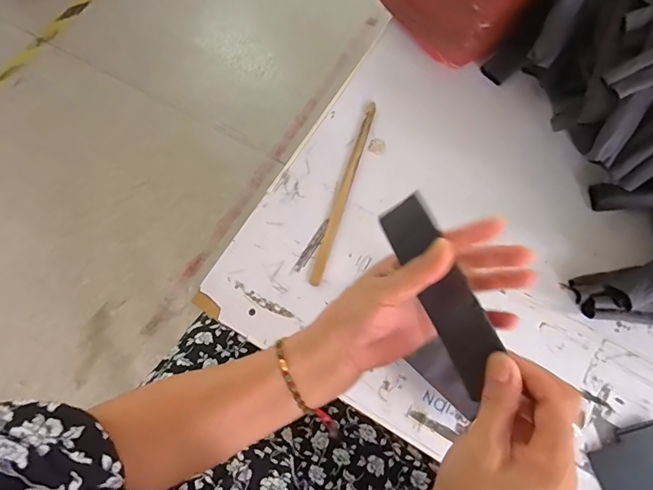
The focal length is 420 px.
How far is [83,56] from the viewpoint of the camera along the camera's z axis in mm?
1789

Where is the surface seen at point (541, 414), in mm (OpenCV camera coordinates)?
(132, 104, 260)

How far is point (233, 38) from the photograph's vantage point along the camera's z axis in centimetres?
180.4

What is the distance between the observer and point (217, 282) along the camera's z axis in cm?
50.9

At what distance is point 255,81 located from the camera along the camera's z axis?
5.445 ft

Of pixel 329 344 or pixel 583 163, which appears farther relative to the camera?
pixel 583 163

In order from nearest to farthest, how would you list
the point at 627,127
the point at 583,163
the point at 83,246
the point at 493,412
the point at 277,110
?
the point at 493,412
the point at 627,127
the point at 583,163
the point at 83,246
the point at 277,110

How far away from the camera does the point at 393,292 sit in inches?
11.87

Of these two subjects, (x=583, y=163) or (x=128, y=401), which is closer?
(x=128, y=401)

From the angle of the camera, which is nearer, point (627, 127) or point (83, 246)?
point (627, 127)

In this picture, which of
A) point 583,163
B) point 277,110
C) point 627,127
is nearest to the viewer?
point 627,127

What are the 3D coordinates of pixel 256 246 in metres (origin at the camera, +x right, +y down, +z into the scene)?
(-0.087, 0.002, 0.525)

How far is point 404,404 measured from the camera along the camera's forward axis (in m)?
0.461

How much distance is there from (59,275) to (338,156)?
1283 mm

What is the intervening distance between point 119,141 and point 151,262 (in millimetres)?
457

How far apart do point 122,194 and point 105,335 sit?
45.9 cm

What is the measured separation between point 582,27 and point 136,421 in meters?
0.641

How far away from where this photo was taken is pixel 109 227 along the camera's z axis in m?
1.398

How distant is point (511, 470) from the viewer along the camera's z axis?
0.254m

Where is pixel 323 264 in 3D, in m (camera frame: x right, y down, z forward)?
(-0.003, 0.024, 0.511)

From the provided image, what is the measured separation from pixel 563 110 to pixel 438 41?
0.658 feet

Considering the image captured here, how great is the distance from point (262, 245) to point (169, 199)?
0.962m

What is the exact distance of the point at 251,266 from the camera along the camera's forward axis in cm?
51.7
